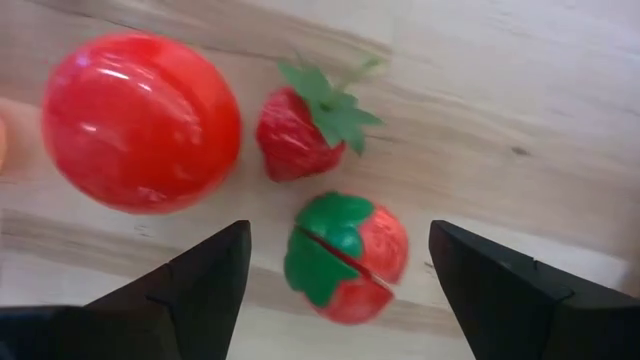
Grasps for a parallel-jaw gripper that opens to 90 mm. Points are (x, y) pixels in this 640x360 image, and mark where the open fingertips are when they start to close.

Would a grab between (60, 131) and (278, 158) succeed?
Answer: Yes

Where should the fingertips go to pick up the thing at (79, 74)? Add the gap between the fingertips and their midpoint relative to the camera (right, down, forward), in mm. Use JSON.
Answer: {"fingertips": [[142, 7], [197, 222]], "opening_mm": 76, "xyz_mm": [-52, -20, 116]}

